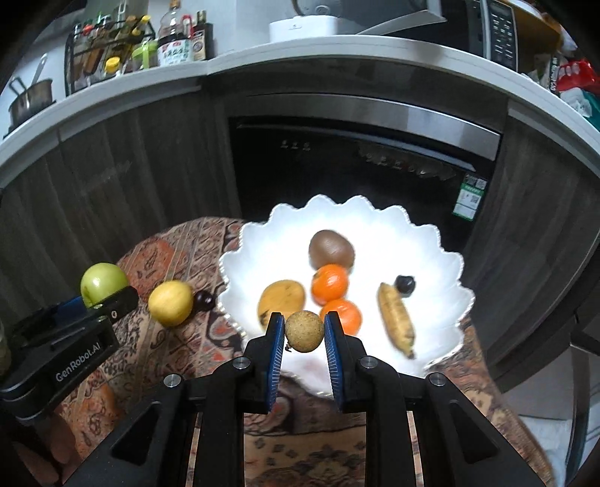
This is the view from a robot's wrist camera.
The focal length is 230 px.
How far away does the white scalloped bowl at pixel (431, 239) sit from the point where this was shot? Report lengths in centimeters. Roughly 28.2 cm
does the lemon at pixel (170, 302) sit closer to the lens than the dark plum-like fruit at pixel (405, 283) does Yep
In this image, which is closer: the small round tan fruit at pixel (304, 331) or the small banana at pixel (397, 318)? The small round tan fruit
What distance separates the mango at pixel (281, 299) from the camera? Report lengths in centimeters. Roughly 23.7 cm
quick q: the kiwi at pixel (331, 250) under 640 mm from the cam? Yep
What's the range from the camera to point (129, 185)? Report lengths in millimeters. Roughly 372 mm
